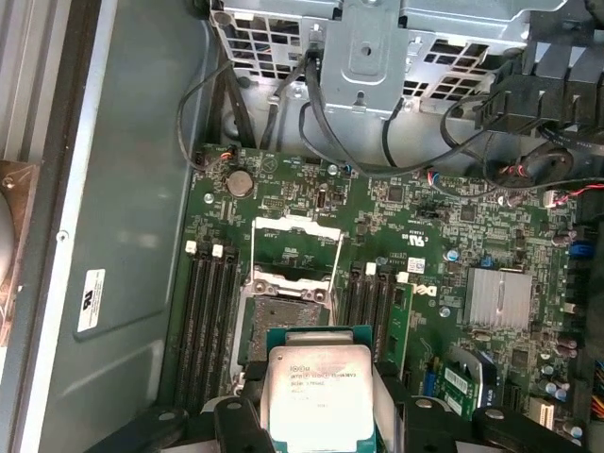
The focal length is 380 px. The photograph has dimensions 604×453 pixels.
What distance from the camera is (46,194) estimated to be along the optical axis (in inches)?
5.86

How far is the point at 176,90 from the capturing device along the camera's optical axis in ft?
0.834

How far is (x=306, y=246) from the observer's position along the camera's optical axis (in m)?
0.294

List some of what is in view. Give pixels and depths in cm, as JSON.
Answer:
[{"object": "green motherboard", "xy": [414, 209], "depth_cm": 29.5}]

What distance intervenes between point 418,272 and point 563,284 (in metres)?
0.113

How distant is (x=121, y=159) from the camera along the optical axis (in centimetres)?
19.8

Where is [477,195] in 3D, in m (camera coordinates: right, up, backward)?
(0.137, 0.027, -0.287)

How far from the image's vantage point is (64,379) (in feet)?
0.571

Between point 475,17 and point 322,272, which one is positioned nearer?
point 475,17

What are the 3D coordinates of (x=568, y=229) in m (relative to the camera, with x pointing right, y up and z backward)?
(0.210, 0.001, -0.289)

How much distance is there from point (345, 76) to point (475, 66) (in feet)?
0.326

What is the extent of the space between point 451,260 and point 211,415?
231 millimetres

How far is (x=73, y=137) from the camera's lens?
0.150 metres

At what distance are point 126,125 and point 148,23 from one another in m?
0.060

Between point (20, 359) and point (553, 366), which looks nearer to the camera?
point (20, 359)

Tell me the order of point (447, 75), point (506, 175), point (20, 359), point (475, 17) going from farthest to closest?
point (506, 175) → point (447, 75) → point (475, 17) → point (20, 359)

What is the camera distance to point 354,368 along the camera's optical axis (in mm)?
151

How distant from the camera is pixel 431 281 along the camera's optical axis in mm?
290
